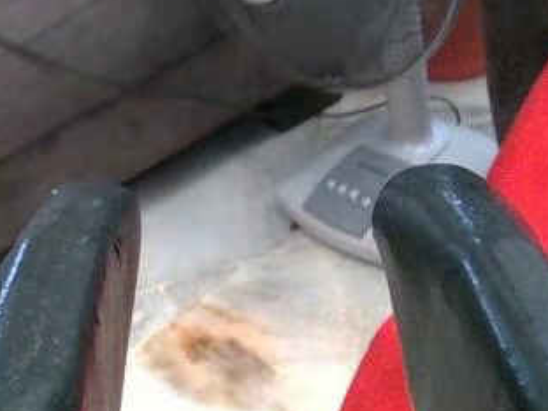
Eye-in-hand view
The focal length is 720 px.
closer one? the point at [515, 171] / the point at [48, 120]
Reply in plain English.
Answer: In the depth comparison of the point at [515, 171] and the point at [48, 120], the closer one is the point at [515, 171].
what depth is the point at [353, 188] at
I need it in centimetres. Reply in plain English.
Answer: In this image, the depth of the point at [353, 188] is roughly 86.7 cm.
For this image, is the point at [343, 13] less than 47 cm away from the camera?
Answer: no
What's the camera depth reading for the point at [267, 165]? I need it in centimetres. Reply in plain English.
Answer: The point at [267, 165] lies at roughly 101.6 cm from the camera.
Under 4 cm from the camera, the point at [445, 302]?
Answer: no
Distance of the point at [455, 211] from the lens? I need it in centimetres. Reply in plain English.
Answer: The distance from the camera to the point at [455, 211] is 8.7 cm.
